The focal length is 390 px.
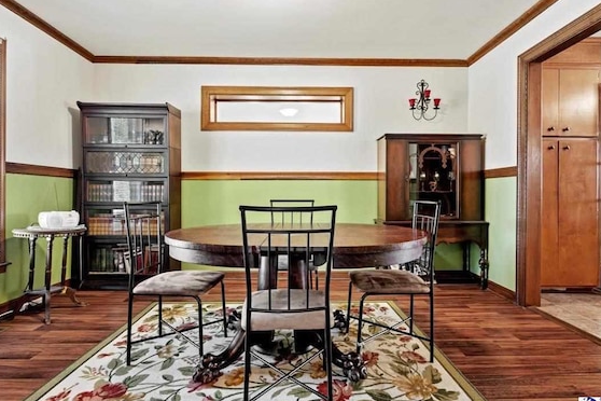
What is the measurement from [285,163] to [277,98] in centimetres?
73

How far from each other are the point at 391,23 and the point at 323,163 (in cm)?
160

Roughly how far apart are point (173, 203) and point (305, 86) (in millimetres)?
1894

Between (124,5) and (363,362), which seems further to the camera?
(124,5)

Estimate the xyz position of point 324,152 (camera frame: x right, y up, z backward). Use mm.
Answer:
(273, 539, -4344)

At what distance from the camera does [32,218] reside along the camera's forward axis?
3.31m

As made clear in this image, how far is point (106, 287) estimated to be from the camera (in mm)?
3812

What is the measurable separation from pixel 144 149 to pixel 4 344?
6.60ft

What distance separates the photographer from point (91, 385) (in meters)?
1.96

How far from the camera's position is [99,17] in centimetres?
328

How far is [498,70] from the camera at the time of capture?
3708 millimetres

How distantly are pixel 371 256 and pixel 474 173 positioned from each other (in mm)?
2673

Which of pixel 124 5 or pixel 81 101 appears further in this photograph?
pixel 81 101

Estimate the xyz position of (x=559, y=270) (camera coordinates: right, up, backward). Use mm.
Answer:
(2424, -648, -3627)

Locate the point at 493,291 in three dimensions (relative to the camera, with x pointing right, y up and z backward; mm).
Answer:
(1854, -870, -3730)

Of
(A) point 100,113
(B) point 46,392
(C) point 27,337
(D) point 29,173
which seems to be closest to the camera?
(B) point 46,392

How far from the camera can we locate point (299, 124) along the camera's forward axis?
14.2 ft

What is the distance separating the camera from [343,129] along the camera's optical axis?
14.2ft

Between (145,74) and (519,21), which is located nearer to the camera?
(519,21)

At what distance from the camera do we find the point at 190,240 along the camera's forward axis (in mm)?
1908

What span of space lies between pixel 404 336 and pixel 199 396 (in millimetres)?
1361

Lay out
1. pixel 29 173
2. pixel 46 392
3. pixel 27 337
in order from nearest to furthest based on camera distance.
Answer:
pixel 46 392 → pixel 27 337 → pixel 29 173

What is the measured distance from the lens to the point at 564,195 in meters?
3.57
